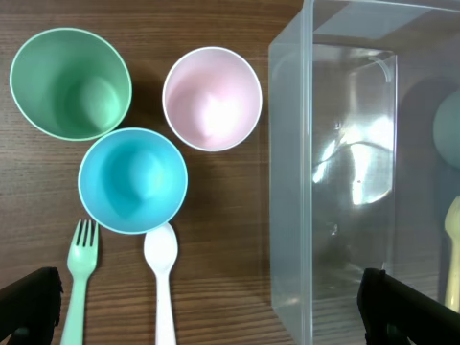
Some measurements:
If the blue cup at pixel <132, 172> tows the pink cup at pixel <212, 95> behind it, which way is the pair heading in the image, right or left?
Answer:
left
Suppose a half-photo thumbnail must exclude the blue cup at pixel <132, 172>. Which half, right or left, should it show?
Answer:
right
Pushing the pink cup at pixel <212, 95> away from the green cup at pixel <71, 82>: left or right, camera view?
Answer:
right
